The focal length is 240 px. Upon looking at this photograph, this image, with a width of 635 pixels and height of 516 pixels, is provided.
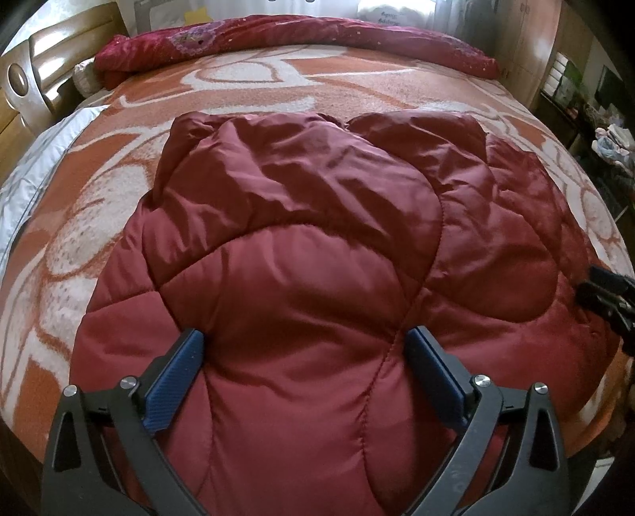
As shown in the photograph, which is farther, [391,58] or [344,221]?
[391,58]

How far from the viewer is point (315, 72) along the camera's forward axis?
1.479 feet

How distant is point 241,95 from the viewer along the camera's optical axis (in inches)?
15.01

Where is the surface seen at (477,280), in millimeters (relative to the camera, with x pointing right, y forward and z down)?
(90, 105, 11)

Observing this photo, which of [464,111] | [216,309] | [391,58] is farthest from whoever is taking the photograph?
[391,58]

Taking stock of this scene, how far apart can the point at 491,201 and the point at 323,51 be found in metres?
0.781

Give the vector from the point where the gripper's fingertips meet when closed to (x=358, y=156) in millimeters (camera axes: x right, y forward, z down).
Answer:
(33, 14, -101)

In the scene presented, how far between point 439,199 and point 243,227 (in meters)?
0.114

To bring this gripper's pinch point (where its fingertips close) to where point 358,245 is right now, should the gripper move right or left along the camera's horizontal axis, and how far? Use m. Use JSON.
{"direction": "right", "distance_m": 0.026}

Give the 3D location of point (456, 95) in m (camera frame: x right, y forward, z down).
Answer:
(0.402, 0.450, -0.440)

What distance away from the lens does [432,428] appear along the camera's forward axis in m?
0.079

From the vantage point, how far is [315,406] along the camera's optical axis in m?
0.091

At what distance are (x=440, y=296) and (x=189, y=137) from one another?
197 millimetres

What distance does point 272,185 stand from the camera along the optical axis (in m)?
0.133

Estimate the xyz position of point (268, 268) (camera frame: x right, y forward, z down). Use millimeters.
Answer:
(-17, 111, 4)

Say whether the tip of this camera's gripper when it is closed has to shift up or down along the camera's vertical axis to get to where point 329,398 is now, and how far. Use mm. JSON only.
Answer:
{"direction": "down", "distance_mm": 24}

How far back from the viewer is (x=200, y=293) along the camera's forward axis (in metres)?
0.112

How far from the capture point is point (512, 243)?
4.18 inches

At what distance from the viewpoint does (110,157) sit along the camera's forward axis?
1.006ft

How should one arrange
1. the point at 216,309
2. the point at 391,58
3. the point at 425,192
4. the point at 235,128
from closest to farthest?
the point at 216,309, the point at 425,192, the point at 235,128, the point at 391,58

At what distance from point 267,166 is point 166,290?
0.095 meters

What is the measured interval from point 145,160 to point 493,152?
436mm

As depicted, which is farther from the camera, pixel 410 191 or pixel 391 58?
pixel 391 58

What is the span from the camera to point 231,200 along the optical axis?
12.8 centimetres

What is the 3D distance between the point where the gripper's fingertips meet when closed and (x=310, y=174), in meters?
0.084

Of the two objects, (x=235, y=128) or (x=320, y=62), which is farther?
(x=320, y=62)
